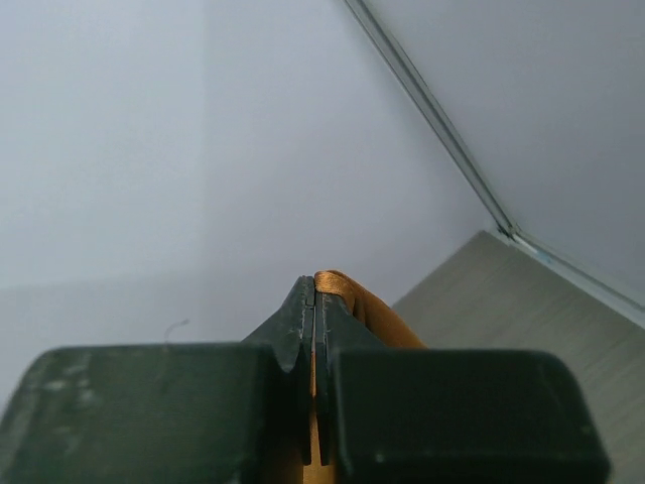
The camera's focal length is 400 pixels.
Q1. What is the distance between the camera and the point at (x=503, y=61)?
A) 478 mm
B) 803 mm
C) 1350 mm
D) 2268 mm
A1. A

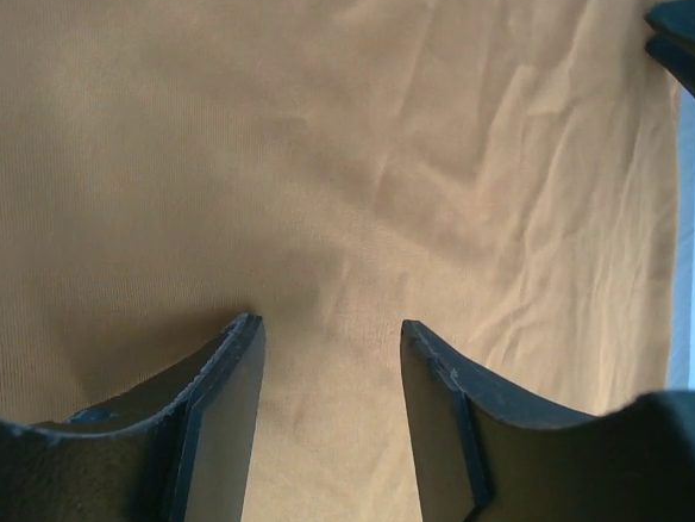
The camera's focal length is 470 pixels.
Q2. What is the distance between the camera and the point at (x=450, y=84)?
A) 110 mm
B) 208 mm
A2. B

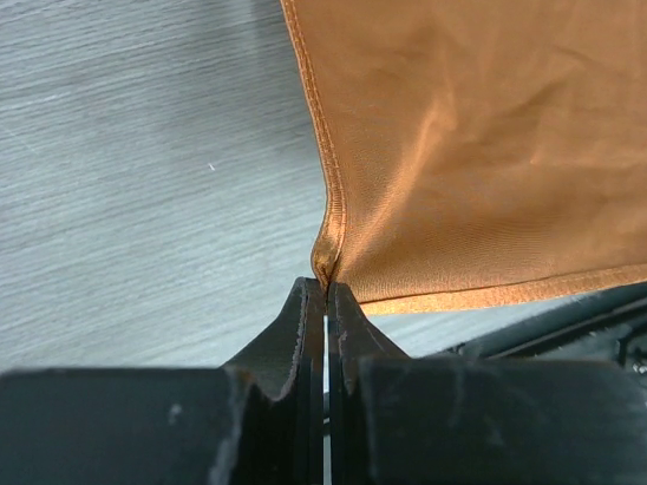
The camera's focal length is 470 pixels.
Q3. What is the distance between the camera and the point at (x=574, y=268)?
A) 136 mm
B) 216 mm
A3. B

